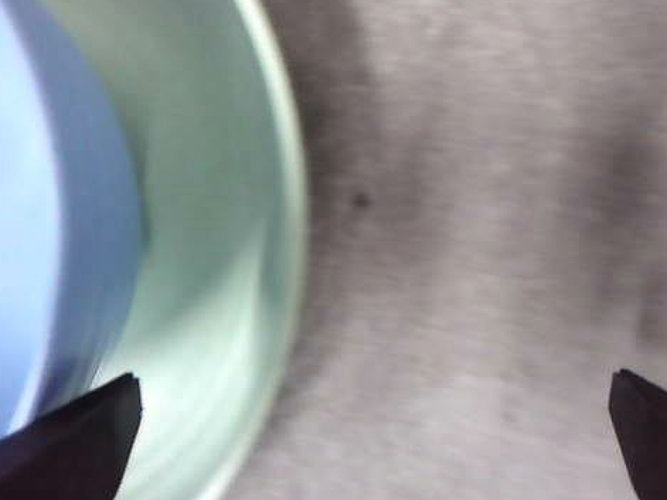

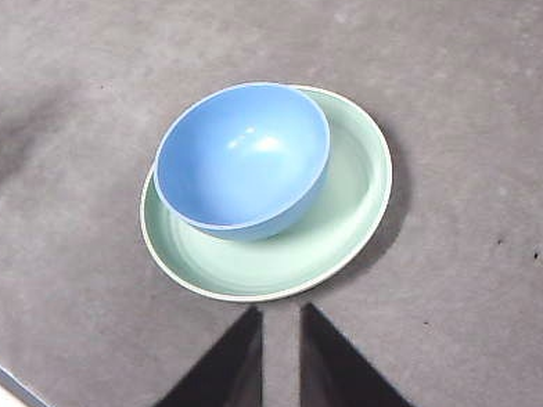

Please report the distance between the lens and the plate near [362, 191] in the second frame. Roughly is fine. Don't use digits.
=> four hundred seventy-five millimetres
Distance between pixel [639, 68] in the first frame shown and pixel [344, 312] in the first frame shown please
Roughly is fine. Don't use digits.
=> eighty-five millimetres
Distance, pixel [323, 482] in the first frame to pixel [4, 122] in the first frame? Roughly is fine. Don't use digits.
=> one hundred nineteen millimetres
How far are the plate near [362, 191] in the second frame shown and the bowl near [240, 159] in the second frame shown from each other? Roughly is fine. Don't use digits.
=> one hundred three millimetres
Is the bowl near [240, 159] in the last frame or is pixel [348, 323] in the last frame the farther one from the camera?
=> the bowl near [240, 159] in the last frame
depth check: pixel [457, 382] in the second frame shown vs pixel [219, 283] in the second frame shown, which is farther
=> pixel [219, 283] in the second frame shown
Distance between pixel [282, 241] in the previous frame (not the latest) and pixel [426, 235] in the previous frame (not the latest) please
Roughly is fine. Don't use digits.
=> thirty-three millimetres
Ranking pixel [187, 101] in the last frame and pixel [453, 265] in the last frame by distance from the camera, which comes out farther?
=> pixel [187, 101] in the last frame
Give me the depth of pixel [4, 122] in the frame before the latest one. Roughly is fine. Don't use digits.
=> one hundred sixty-six millimetres
